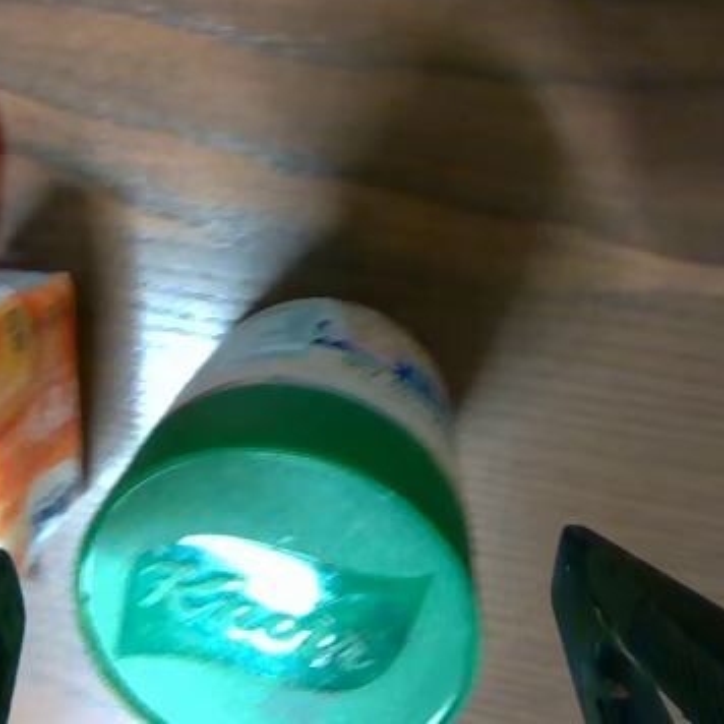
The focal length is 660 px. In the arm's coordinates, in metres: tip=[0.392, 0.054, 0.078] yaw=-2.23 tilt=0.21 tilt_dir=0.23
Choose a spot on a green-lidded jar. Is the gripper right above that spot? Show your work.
Green-lidded jar: at (279, 609)
Spot straight below the gripper: (279, 562)
Error right in the image ≈ 0.000 m
Error up in the image ≈ -0.009 m
Image right, in the arm's axes = (cos(yaw), sin(yaw)) = (cos(-2.23), sin(-2.23)) = (-0.612, -0.790)
Image up, in the arm's axes = (-sin(yaw), cos(yaw)) = (0.790, -0.612)
Move = error right * image right + error up * image up = 0.000 * (-0.612, -0.790) + (-0.009) * (0.790, -0.612) = (-0.007, 0.006) m
Goal = tip + move = (0.392, 0.054) + (-0.007, 0.006) = (0.385, 0.060) m
Distance to move = sqrt((-0.007)^2 + 0.006^2) = 0.009 m
Lined up (within 0.02 m)? 0.009 < 0.02, so yes
